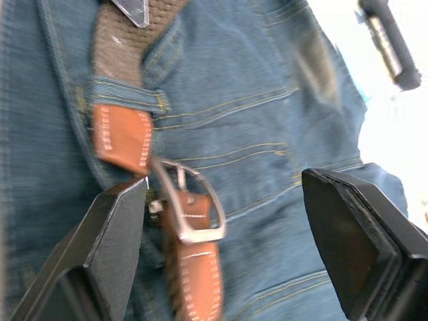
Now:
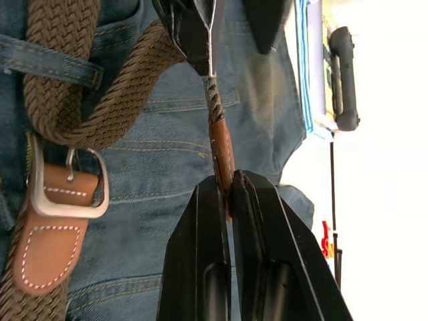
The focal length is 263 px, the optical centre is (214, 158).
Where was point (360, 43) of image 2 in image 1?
out of view
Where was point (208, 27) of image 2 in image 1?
moved
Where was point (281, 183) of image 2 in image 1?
[363, 163]
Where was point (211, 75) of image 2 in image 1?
moved
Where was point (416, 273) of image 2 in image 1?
out of view
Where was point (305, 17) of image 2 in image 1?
out of view
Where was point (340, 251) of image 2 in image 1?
out of view
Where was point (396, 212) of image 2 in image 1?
out of view
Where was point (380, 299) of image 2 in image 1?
out of view
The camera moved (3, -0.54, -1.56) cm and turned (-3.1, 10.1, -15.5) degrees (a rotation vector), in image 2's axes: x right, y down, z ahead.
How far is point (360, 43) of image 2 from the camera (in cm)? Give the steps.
Match in image 1: out of view, so can't triangulate
Estimated depth ≈ 63.5 cm
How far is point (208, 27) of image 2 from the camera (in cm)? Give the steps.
Match in image 1: it moved, so can't triangulate
Estimated depth ≈ 7.5 cm
